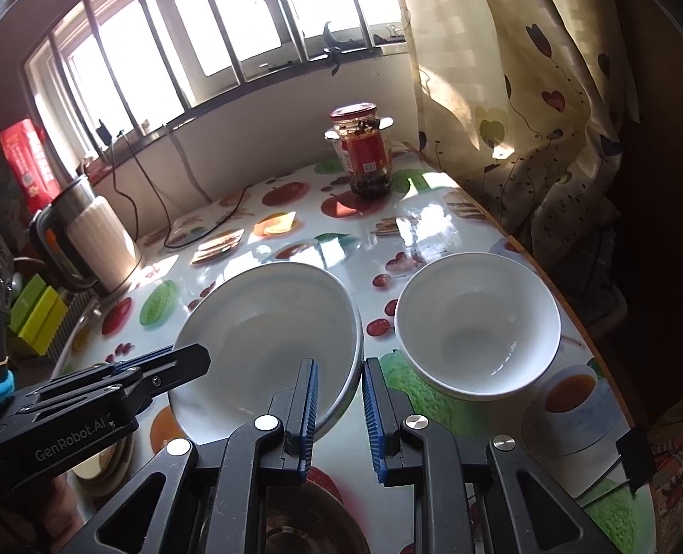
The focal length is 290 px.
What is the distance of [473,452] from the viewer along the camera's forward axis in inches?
2.56

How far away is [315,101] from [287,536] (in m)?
0.677

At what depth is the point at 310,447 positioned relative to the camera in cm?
7.4

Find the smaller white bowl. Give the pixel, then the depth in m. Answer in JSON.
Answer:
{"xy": [477, 330], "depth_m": 0.199}

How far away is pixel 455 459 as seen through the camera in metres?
0.059

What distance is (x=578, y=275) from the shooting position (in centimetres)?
45.7

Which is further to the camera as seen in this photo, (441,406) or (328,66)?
(328,66)

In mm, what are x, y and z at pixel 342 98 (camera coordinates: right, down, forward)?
(4, -381, 529)

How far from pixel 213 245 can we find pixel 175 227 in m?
0.226

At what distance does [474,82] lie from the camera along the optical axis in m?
0.358

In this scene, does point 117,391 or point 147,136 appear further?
point 147,136

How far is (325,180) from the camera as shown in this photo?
20.08 inches

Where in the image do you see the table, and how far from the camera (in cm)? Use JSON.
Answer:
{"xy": [430, 237], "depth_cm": 31.8}

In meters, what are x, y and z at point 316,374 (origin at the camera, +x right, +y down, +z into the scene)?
(-0.010, 0.040, 0.112)

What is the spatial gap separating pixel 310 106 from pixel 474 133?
336 millimetres

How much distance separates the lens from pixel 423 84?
1.436ft

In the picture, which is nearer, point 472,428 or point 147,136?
point 472,428

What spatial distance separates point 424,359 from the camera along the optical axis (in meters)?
0.187

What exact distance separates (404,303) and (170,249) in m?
0.492
